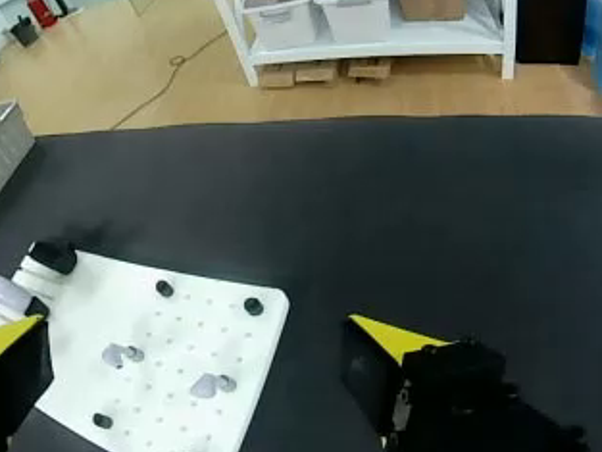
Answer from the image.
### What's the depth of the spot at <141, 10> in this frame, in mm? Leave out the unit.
2822

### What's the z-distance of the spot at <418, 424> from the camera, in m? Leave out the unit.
0.074

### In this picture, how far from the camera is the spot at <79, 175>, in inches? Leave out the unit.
17.8

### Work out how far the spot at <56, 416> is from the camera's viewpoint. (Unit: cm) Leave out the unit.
26.5

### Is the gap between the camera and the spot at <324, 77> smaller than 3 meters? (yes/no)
Yes

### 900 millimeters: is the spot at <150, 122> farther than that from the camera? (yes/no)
Yes

